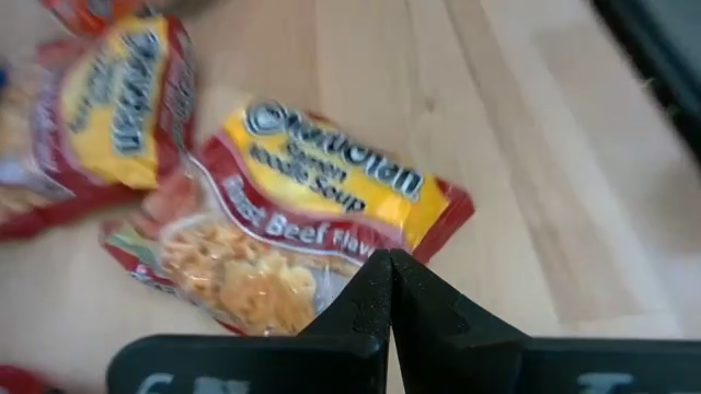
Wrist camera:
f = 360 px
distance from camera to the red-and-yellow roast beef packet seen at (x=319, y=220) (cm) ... 15.3
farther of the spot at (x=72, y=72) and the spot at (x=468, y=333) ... spot at (x=72, y=72)
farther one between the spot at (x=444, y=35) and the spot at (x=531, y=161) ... spot at (x=444, y=35)
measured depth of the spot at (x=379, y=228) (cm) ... 15.1
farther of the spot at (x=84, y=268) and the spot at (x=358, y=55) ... spot at (x=358, y=55)
